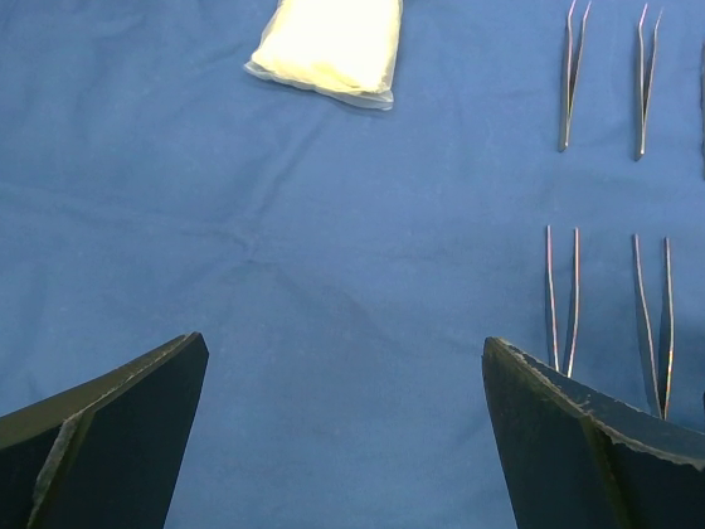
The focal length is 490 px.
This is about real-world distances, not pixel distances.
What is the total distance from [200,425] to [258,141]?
167 mm

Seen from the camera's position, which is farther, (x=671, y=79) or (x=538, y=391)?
(x=671, y=79)

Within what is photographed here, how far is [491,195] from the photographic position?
0.30m

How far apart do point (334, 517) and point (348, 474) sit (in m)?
0.02

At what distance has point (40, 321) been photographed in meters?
0.27

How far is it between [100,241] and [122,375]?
7.81 inches

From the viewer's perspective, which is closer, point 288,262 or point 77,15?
point 288,262

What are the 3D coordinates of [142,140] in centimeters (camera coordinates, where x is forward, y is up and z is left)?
(30.0, 7.5, 12.6)

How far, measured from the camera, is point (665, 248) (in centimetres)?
29.3

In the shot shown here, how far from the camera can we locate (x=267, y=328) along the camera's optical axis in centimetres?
27.1

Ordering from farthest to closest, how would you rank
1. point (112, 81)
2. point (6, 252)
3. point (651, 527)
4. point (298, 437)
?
point (112, 81) → point (6, 252) → point (298, 437) → point (651, 527)

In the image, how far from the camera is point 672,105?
1.064ft

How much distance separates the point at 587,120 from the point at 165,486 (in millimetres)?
319

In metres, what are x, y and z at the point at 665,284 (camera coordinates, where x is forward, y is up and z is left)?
(0.288, -0.012, -0.189)

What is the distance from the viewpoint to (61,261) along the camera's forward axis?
0.907ft

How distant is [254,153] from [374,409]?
6.54 inches

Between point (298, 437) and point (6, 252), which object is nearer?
point (298, 437)

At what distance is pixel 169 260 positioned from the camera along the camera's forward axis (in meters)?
0.28

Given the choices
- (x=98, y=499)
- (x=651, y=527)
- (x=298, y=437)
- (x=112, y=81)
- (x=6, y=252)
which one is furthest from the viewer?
(x=112, y=81)

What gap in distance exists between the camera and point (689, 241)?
296mm

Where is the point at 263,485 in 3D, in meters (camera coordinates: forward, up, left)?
(0.248, -0.112, 0.045)

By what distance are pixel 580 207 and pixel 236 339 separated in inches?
8.71

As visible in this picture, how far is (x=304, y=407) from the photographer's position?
259 mm
